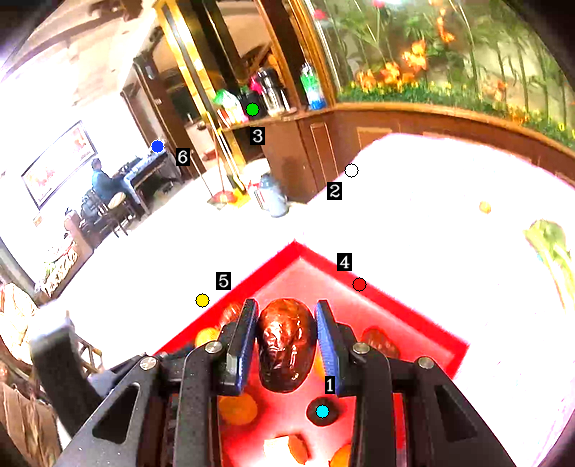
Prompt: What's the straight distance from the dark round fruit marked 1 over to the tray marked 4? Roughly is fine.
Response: Roughly 131mm in a straight line.

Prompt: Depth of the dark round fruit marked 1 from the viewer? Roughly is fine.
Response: It's about 140mm away.

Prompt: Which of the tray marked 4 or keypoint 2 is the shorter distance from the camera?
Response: The tray marked 4 is closer.

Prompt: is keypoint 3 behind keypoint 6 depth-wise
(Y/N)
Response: N

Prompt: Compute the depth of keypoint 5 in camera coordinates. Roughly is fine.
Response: Looks like 1371mm.

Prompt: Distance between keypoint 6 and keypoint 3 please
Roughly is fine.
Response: My estimate is 3112mm.

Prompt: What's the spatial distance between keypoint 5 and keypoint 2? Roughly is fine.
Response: ~1272mm

